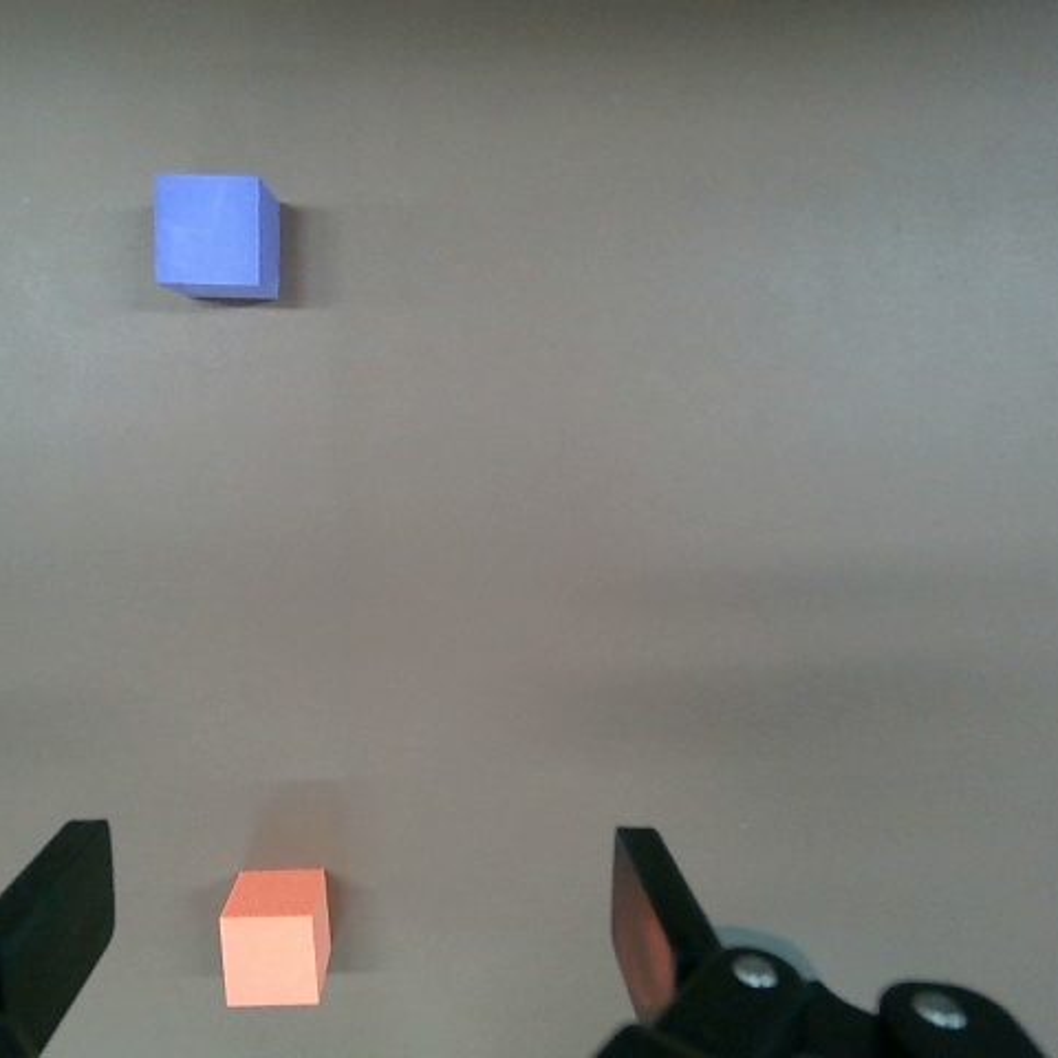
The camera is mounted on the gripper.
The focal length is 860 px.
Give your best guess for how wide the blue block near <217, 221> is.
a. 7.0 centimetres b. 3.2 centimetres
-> a. 7.0 centimetres
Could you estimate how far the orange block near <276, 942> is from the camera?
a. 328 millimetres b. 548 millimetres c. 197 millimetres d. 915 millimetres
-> b. 548 millimetres
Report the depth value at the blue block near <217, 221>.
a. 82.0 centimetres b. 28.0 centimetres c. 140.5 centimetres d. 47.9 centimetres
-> d. 47.9 centimetres
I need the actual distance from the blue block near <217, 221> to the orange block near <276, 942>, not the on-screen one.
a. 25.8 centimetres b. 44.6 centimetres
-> b. 44.6 centimetres
